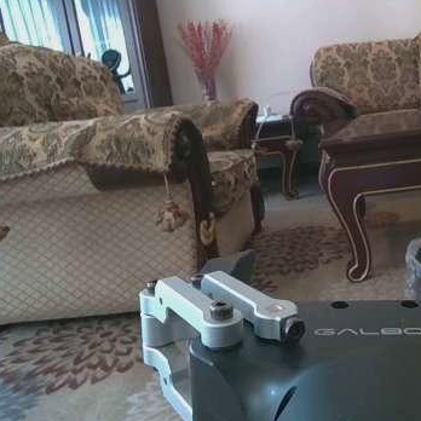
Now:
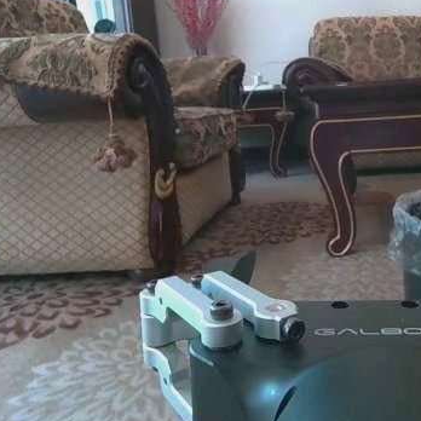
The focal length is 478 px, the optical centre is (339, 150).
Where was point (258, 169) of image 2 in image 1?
[270, 191]
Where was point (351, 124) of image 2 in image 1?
[362, 170]
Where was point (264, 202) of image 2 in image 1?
[283, 228]
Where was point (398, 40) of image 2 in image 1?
[393, 63]
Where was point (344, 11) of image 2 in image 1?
[341, 37]
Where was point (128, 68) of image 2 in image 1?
[177, 142]
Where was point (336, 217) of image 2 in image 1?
[354, 248]
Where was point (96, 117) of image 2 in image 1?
[149, 183]
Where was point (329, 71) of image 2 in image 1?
[334, 102]
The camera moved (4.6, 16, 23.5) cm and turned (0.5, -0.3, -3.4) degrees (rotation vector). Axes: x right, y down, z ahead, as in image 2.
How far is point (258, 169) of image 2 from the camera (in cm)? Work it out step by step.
In image 1: (270, 191)
Lens distortion: small
Corrected for the turn = (270, 191) rotated by (-0.5, 0.3, 3.4) degrees = (270, 191)
Disparity in y = 191 - 169 = 22 px
Pixels from centre = 191 - 150 = 41 px
Depth = (focal length * move down - pixels from centre * move ahead) / disparity = (478 * 16 - 41 * 23.5) / 22 = (7648 - 963.5) / 22 = 6684.5 / 22 = 303.8 cm
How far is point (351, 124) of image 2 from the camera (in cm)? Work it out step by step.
In image 1: (362, 170)
Lens distortion: small
Corrected for the turn = (362, 170) rotated by (-0.5, 0.3, 3.4) degrees = (363, 176)
Disparity in y = 176 - 124 = 52 px
Pixels from centre = 176 - 150 = 26 px
Depth = (focal length * move down - pixels from centre * move ahead) / disparity = (478 * 16 - 26 * 23.5) / 52 = (7648 - 611) / 52 = 7037 / 52 = 135.3 cm
